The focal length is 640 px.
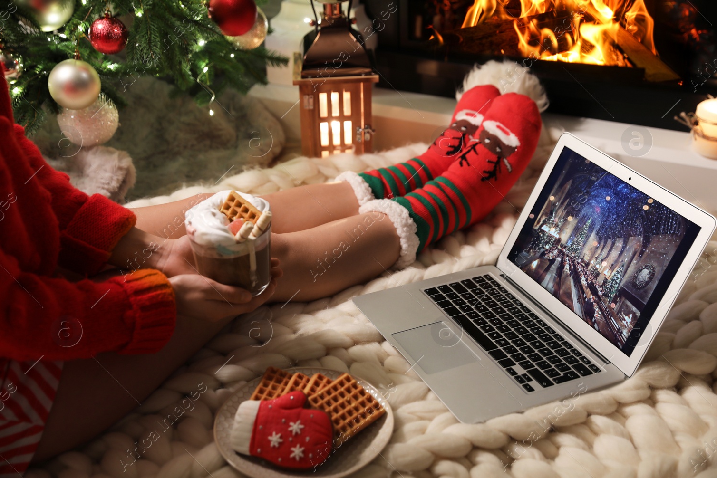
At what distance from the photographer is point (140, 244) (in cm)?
85

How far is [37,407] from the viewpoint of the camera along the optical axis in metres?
0.69

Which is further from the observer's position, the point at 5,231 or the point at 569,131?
the point at 569,131

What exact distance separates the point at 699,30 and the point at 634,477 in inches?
36.4

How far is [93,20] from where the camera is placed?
46.8 inches

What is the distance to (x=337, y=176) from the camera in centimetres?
131

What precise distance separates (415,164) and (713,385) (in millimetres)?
635

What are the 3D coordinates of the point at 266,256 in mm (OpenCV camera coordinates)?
(-108, 20, 739)

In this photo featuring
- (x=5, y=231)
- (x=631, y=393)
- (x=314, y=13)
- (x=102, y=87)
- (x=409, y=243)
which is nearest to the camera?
(x=5, y=231)

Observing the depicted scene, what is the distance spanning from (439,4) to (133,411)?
1155mm

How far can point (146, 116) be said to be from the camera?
5.31ft

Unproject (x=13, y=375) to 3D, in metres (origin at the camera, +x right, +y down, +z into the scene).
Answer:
(-0.38, 0.15, 0.69)

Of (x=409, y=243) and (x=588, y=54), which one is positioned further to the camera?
(x=588, y=54)

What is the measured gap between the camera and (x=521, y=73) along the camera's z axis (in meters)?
1.31

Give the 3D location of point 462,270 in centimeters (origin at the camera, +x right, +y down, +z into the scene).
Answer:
(17, 5, 101)

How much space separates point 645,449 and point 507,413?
6.1 inches

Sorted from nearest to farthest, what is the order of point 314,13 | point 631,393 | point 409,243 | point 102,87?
point 631,393 < point 409,243 < point 102,87 < point 314,13

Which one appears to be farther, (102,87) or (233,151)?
(233,151)

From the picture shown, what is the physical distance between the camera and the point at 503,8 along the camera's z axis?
1.45m

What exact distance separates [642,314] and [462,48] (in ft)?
3.01

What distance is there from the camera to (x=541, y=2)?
140 cm

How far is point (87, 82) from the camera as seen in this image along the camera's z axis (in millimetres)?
1119

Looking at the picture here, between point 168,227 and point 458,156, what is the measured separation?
0.57 metres
